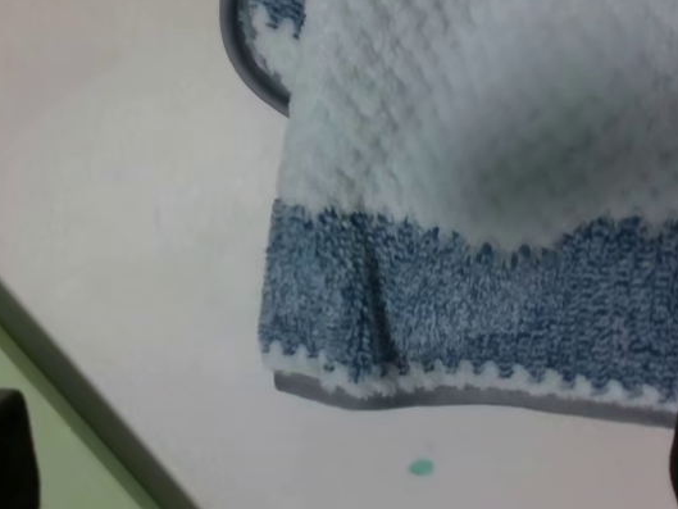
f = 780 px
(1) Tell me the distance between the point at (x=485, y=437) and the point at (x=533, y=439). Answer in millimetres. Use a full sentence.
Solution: Going straight from the point at (x=485, y=437) to the point at (x=533, y=439) covers 15 millimetres.
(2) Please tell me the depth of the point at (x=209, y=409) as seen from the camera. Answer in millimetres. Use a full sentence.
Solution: The point at (x=209, y=409) lies at roughly 293 millimetres from the camera.
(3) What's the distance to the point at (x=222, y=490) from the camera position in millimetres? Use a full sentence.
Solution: From the lens, the point at (x=222, y=490) is about 299 millimetres away.
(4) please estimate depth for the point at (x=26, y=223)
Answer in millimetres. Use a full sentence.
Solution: The point at (x=26, y=223) lies at roughly 298 millimetres from the camera.
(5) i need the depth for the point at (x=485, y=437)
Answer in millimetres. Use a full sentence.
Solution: The distance from the camera to the point at (x=485, y=437) is 261 millimetres.
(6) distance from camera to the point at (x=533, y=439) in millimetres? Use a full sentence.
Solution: The range from the camera to the point at (x=533, y=439) is 256 millimetres.
